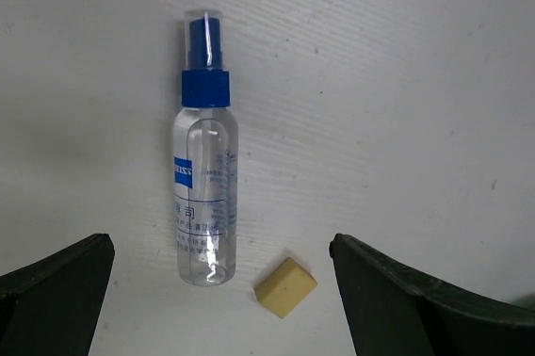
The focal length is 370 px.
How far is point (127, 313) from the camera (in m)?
0.223
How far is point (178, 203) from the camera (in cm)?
18.4
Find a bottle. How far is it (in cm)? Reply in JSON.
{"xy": [205, 196], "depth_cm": 17.6}
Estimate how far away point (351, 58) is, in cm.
19.4
